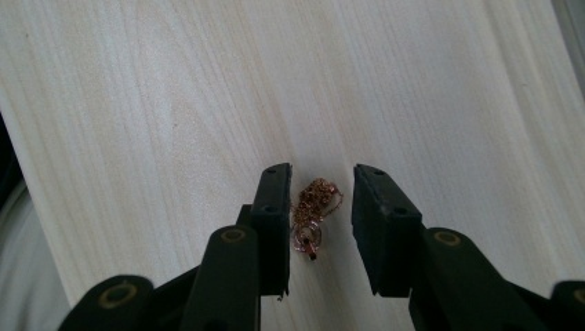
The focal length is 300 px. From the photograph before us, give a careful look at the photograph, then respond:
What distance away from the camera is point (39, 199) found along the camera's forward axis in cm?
12.1

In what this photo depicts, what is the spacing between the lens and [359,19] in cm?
11.7

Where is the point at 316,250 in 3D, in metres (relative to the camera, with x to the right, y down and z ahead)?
(0.010, 0.034, 0.119)

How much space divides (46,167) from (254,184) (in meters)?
0.085

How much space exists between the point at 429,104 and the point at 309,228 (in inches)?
2.66

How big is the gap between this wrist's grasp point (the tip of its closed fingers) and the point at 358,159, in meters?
0.020

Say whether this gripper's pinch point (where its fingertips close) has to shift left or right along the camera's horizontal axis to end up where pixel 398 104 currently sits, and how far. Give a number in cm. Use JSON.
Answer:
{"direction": "right", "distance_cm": 3.3}

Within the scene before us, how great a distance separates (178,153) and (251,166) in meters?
0.030

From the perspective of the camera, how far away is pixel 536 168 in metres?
0.117

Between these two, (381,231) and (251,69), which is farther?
(251,69)

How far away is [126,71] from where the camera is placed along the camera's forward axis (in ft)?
0.390

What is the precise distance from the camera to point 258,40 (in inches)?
4.64

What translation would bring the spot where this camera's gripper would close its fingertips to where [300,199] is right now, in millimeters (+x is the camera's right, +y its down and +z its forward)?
(-6, 7, 6)

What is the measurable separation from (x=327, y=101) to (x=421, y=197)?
0.174ft

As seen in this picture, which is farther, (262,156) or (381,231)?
(262,156)

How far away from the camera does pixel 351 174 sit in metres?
0.118

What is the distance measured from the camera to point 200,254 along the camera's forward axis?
12.0 cm

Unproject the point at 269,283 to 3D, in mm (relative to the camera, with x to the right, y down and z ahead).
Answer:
(-6, 30, 77)

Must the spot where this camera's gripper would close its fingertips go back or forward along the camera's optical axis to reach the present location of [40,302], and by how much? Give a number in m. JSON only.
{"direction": "forward", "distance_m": 0.086}

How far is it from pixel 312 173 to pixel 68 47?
11.0 centimetres

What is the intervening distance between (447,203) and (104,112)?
141 mm

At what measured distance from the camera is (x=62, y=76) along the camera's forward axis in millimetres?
119

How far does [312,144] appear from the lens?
0.118 metres

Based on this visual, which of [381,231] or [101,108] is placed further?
[101,108]

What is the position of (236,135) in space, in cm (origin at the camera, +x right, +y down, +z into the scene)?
(-2.2, -1.2, 11.9)
